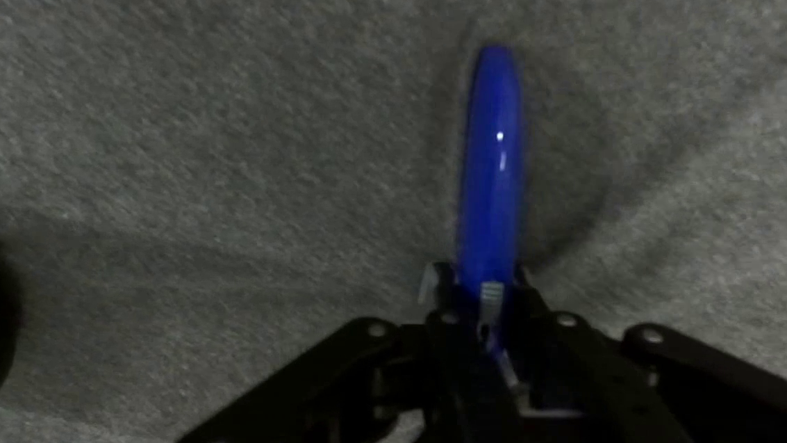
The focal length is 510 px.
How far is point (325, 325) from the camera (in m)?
0.185
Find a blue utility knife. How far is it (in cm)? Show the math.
Location: (492, 165)
Opposite edges: (460, 214), (519, 216)
Span in the image = √((519 − 460)² + (216 − 214)²) = 59 px
Actual span ≈ 1.6 cm
Distance = focal length × actual span / span in the image = 510 × 1.6 / 59 = 13.8 cm
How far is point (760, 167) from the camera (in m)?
0.166
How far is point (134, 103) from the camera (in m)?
0.151
